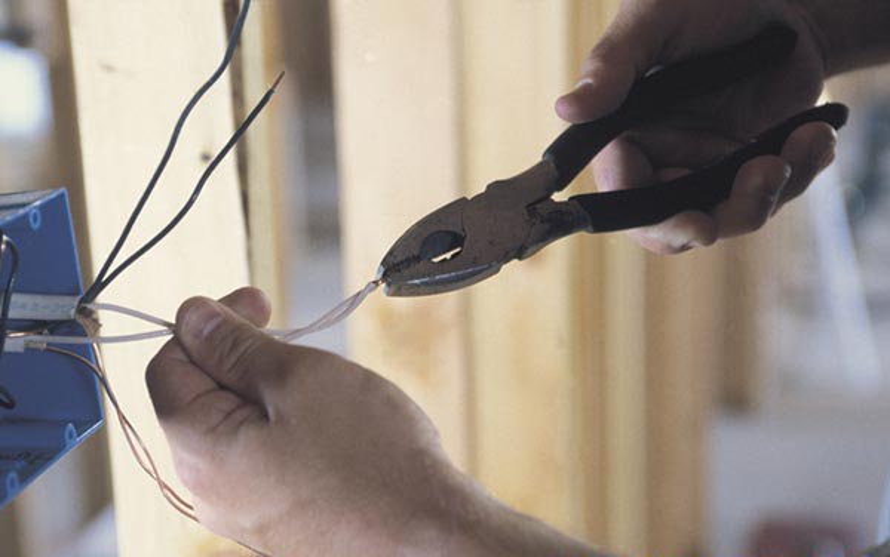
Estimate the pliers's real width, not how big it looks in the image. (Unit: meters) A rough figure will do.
0.05 metres

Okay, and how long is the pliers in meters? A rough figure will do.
0.22 metres

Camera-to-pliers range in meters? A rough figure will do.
0.67 metres

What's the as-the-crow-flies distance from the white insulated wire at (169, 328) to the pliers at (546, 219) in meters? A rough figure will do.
0.18 metres

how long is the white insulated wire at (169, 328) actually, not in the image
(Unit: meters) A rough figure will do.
0.15 metres

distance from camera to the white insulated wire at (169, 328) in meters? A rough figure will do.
0.59 metres

